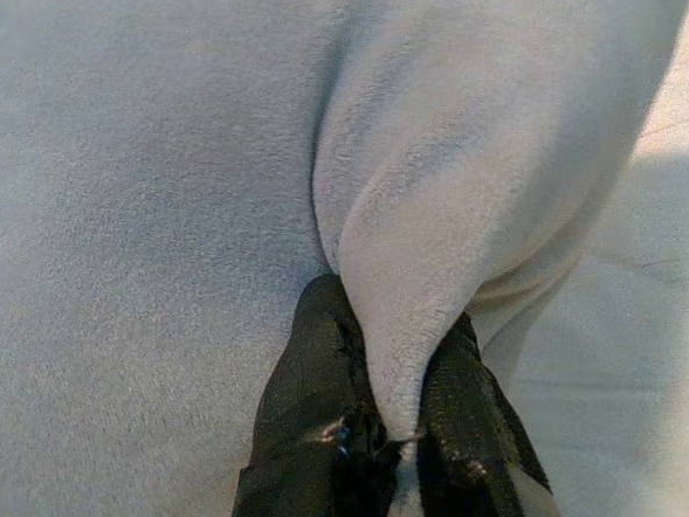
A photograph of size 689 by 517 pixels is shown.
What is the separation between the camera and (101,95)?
0.10 meters

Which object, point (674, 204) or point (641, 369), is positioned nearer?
point (641, 369)

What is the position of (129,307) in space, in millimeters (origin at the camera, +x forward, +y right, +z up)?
(91, -42, -9)

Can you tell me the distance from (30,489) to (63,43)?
0.09 metres

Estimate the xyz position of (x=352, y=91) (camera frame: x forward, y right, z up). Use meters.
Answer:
(0.093, 0.002, 0.033)

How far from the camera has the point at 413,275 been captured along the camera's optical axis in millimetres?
68

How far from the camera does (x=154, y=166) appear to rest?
0.10 meters

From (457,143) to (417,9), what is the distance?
35 millimetres

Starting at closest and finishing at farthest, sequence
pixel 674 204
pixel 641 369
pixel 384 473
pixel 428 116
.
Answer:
pixel 384 473
pixel 428 116
pixel 641 369
pixel 674 204

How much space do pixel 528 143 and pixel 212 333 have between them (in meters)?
0.06

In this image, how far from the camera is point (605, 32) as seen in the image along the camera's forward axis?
89mm

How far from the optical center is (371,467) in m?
0.06

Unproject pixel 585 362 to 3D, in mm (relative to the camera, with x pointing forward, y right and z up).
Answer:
(247, 125, -54)

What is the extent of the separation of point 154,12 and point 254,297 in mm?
66

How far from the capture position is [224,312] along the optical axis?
0.09 m

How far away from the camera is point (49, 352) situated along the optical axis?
0.292 feet

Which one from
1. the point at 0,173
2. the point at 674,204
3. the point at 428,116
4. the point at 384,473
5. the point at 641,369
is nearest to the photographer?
the point at 384,473

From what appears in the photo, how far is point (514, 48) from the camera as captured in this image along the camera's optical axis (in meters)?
0.09

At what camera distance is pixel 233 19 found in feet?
0.32

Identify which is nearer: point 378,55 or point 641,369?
point 378,55

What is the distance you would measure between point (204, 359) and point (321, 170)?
4.3cm
